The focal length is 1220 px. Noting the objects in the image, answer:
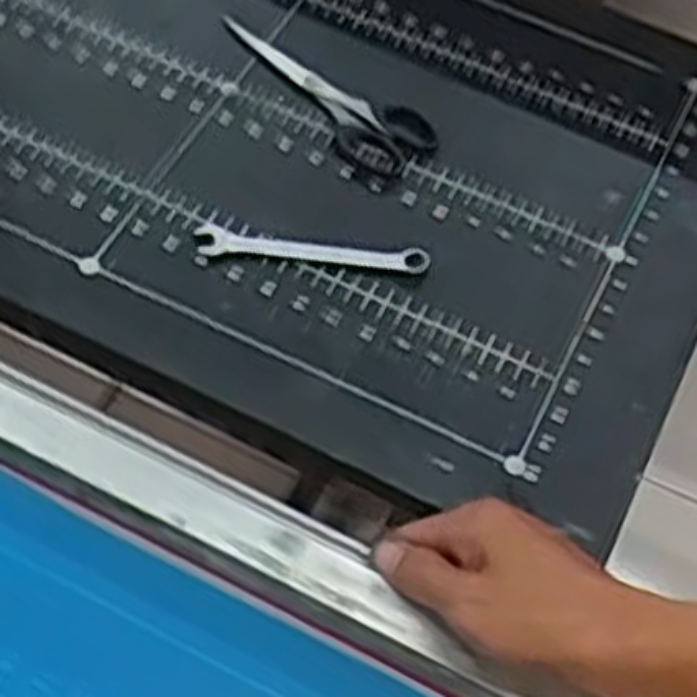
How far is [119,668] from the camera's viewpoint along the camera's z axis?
527 millimetres

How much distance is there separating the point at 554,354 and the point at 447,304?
0.209ft

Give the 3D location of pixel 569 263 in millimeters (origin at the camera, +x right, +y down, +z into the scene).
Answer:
(126, -48, 709)

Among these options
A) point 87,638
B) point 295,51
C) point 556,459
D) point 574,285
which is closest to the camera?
point 87,638

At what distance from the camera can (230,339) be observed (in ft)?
2.120

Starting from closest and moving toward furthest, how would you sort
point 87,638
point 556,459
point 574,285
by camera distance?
point 87,638 < point 556,459 < point 574,285

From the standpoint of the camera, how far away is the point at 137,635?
1.761ft

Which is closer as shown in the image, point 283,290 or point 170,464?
point 170,464

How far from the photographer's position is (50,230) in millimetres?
670

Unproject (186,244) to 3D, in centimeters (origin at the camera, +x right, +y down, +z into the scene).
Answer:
(-9.0, -5.8, 67.8)

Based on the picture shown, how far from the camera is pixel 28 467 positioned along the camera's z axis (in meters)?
0.567

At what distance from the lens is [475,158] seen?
74.3cm

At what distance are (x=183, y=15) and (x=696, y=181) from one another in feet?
1.102

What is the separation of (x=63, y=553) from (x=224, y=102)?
31.9cm

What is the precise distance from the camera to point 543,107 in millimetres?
784

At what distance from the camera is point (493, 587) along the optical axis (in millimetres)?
494

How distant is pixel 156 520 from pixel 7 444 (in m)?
0.081

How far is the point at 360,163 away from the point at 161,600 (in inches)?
11.89

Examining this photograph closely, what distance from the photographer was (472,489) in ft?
2.003

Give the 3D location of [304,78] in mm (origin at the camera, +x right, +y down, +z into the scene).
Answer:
(-28, -167, 765)

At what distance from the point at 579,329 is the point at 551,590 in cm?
22.5

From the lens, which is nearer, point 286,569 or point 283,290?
point 286,569

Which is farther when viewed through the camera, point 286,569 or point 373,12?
point 373,12
